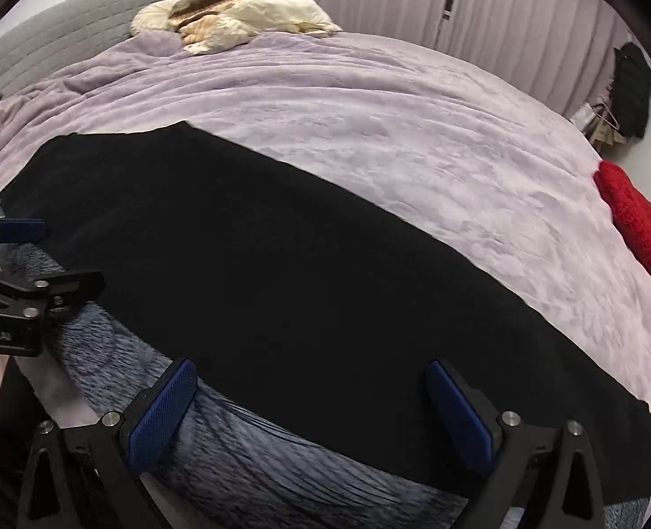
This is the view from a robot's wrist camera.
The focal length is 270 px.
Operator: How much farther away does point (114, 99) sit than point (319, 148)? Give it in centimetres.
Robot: 13.1cm
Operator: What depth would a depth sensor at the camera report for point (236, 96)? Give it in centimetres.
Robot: 30.9cm
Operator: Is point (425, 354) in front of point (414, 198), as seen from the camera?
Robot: Yes
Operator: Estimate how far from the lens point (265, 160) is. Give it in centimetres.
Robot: 20.5cm
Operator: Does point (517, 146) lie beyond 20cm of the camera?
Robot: Yes
